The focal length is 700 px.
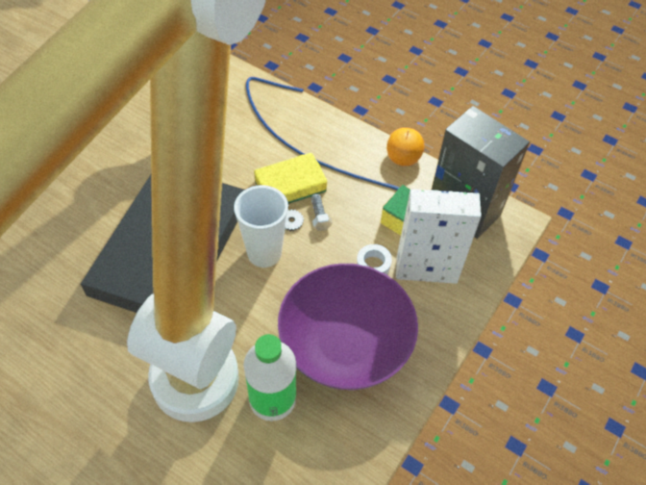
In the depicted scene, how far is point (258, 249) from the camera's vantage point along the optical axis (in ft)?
3.173

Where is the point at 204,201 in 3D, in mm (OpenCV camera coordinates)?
(-109, -37, 645)

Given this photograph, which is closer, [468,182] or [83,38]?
[83,38]

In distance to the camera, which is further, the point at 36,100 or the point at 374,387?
the point at 374,387

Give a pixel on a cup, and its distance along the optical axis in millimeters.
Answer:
(261, 213), 991 millimeters

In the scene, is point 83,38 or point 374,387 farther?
point 374,387

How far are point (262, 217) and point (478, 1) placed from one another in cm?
177.2

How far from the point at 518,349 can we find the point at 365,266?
2.863 feet

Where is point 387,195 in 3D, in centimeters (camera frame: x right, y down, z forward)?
(10.1, -7.3, 109.3)

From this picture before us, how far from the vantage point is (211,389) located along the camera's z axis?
868mm

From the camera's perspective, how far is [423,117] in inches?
83.43

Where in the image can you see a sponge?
(293,178)

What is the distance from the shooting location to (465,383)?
1.635 meters

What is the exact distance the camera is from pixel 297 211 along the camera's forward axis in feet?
3.516

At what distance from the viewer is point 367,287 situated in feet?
3.171

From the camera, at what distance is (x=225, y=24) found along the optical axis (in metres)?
0.515

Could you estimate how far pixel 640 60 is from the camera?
2.296 metres

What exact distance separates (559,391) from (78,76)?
1.450 m

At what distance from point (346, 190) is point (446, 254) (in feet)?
0.730
